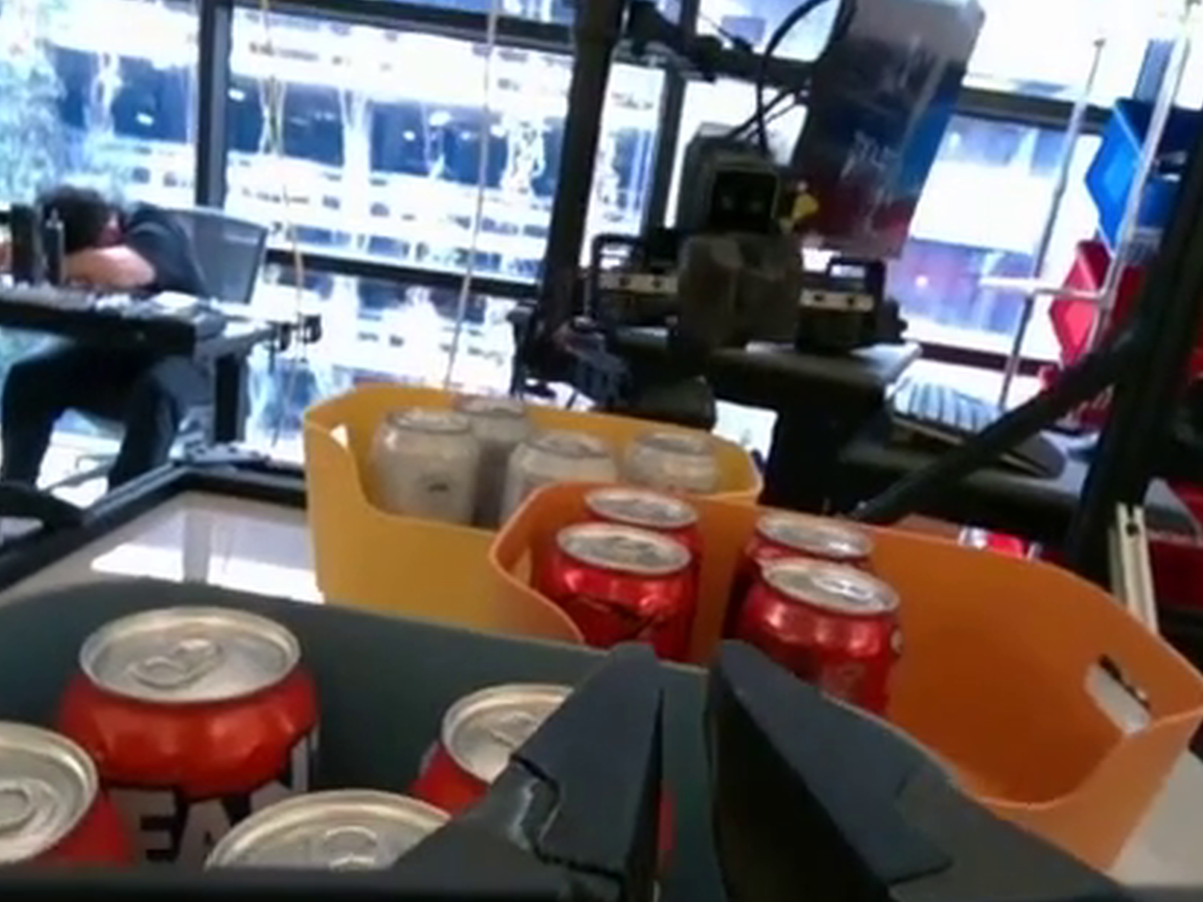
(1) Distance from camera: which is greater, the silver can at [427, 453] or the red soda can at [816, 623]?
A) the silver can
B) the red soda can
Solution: A
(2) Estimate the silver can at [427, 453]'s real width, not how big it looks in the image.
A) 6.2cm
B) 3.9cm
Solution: A
